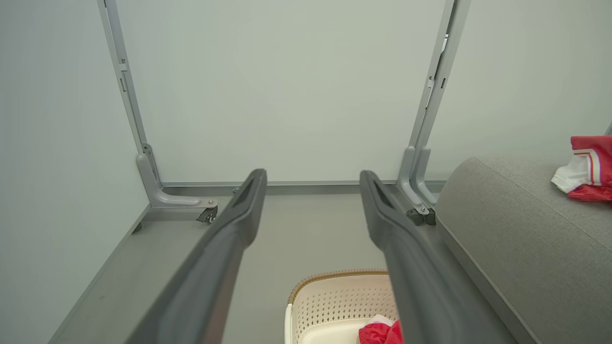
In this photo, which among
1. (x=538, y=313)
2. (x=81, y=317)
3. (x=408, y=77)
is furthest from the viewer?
(x=408, y=77)

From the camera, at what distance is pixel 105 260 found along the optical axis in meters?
0.53

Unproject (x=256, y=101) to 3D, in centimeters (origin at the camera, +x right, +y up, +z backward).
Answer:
(-16.1, 20.6, -75.6)

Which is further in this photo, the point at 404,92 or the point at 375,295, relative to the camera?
the point at 404,92

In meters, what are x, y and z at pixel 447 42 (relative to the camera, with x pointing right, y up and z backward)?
(0.459, 0.398, -0.742)

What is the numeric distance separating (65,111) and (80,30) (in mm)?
173

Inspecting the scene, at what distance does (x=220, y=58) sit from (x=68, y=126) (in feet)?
1.34

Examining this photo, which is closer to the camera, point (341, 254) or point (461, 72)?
point (341, 254)

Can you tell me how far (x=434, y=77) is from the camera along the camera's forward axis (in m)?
0.79

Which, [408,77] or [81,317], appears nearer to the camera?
[81,317]

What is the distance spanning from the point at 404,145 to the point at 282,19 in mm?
610

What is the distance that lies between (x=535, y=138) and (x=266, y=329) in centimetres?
123.4

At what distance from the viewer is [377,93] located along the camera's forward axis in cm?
79.5

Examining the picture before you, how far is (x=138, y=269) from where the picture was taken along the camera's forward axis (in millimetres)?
626

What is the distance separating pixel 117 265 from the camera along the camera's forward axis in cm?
63.0

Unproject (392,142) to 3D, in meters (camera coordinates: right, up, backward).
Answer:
(0.328, 0.087, -0.886)

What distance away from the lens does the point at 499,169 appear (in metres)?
0.56

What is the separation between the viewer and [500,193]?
0.52m

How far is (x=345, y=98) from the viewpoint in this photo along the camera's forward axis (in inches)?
30.99

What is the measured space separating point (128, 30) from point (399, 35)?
0.79m

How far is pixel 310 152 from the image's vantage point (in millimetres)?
866

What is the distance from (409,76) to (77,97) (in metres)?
0.89

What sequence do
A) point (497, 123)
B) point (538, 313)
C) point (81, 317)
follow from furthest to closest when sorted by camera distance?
point (497, 123), point (81, 317), point (538, 313)
